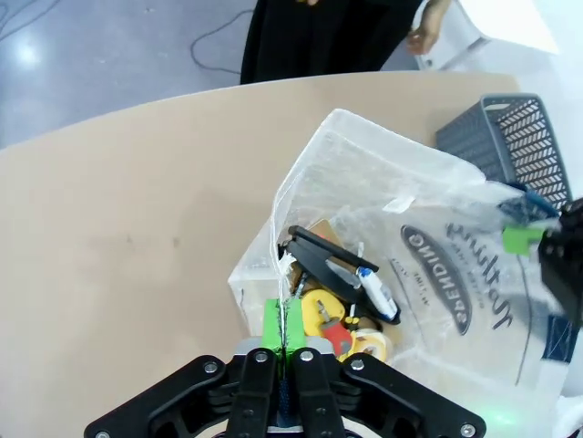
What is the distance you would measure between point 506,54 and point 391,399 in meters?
1.739

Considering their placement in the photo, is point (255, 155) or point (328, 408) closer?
point (328, 408)

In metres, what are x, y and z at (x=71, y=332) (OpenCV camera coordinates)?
(-0.287, 0.121, 0.335)

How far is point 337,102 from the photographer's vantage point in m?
0.478

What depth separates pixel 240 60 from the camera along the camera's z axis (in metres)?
1.461

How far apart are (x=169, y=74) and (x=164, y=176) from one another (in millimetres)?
1258

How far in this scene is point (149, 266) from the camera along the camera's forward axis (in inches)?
14.83

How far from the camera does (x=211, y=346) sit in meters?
0.385

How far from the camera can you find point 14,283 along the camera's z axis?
316 mm

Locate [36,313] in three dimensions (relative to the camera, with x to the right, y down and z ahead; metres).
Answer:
(-0.338, 0.099, 0.323)

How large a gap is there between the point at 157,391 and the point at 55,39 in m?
2.037

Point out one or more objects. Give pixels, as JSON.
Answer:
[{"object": "shopping bag", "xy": [428, 275]}]

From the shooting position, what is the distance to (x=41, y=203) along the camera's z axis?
13.41 inches

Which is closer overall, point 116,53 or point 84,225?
point 84,225

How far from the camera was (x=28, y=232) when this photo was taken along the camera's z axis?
33.1 centimetres

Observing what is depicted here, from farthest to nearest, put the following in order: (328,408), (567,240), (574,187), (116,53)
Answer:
(116,53)
(574,187)
(567,240)
(328,408)

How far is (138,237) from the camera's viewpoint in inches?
14.84

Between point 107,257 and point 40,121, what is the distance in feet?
4.555
